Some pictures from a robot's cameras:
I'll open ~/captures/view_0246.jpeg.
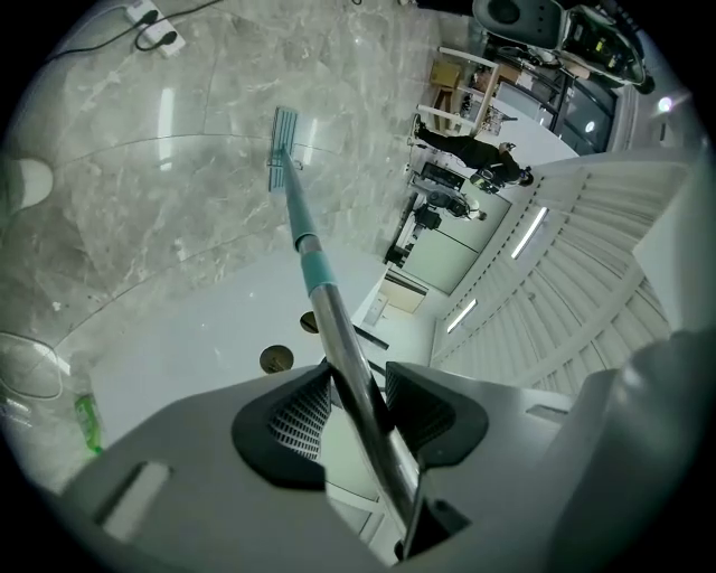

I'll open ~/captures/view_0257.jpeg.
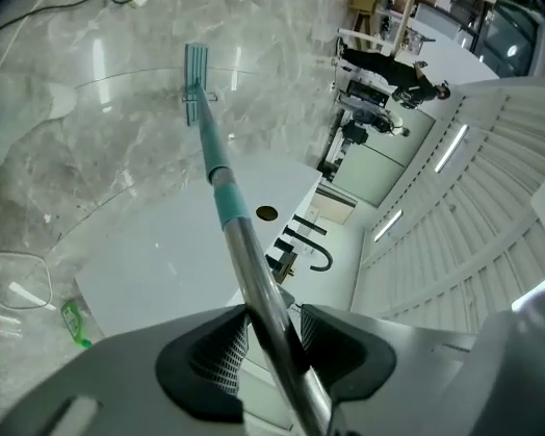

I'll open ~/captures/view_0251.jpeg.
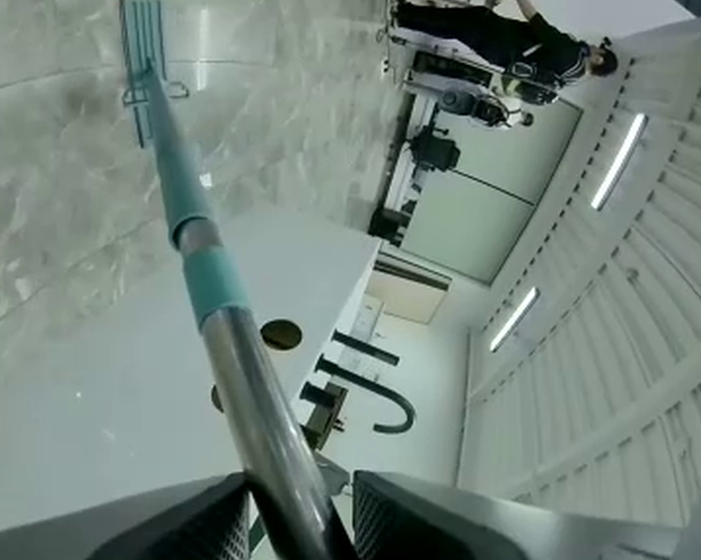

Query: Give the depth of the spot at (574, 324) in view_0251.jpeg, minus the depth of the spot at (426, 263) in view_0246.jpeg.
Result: -204 centimetres.
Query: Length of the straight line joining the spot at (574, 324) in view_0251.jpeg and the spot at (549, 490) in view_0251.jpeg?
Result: About 192 centimetres.
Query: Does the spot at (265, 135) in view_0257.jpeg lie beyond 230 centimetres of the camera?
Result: No.
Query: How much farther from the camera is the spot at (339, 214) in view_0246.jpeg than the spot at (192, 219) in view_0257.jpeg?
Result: 66 centimetres.
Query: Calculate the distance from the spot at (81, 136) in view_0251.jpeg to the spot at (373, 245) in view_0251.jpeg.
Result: About 98 centimetres.
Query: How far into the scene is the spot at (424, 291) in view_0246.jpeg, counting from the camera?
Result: About 532 centimetres.
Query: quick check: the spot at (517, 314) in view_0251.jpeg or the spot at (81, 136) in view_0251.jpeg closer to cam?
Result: The spot at (81, 136) in view_0251.jpeg.
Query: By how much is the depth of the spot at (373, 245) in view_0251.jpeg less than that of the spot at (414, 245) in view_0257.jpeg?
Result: 149 centimetres.
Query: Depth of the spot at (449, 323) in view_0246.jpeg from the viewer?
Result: About 480 centimetres.
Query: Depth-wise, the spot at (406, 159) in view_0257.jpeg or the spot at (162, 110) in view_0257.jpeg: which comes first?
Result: The spot at (162, 110) in view_0257.jpeg.
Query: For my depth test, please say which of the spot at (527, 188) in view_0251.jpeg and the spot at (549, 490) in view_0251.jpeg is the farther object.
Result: The spot at (527, 188) in view_0251.jpeg.
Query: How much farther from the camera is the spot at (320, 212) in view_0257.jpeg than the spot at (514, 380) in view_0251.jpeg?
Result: 172 centimetres.
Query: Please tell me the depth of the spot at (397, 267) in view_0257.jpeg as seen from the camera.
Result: About 284 centimetres.
